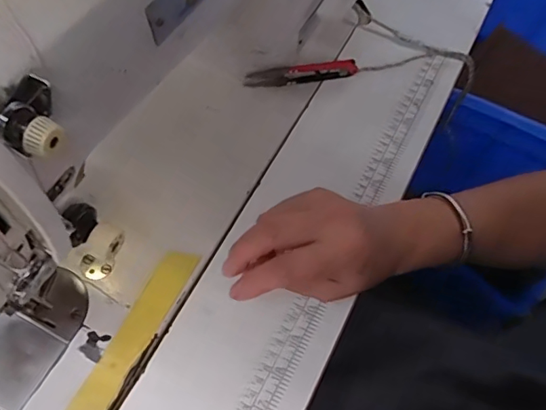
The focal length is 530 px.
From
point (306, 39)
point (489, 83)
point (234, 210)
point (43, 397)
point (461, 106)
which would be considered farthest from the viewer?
point (489, 83)

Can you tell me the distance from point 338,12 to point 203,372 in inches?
14.97

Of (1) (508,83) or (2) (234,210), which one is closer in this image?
(2) (234,210)

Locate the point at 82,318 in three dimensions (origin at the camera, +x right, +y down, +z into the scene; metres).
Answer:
(-0.138, 0.082, 0.376)

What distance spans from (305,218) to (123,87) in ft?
0.455

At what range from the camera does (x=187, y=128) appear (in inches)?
17.79

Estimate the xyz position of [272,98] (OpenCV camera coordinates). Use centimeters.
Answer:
(-0.1, -9.8, 48.2)

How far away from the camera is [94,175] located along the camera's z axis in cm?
42.7

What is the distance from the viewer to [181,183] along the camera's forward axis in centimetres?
43.6

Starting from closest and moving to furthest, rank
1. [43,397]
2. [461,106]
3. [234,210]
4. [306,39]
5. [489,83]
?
[43,397] → [234,210] → [306,39] → [461,106] → [489,83]

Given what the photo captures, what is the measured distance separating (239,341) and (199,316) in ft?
0.114

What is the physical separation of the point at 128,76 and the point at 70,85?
3.8 centimetres

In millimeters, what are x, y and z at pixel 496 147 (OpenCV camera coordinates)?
(244, -63, 583)

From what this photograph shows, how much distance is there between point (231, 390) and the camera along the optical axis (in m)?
0.361

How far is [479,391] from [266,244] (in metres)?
0.305

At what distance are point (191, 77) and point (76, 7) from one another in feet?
0.756

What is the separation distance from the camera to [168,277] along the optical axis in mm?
394

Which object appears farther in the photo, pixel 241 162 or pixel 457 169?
pixel 457 169

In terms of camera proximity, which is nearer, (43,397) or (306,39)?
(43,397)

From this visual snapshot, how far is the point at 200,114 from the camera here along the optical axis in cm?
45.8

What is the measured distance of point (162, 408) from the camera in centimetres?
35.1

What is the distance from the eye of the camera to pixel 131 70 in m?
0.264

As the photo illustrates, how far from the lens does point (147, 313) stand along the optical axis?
0.380 m
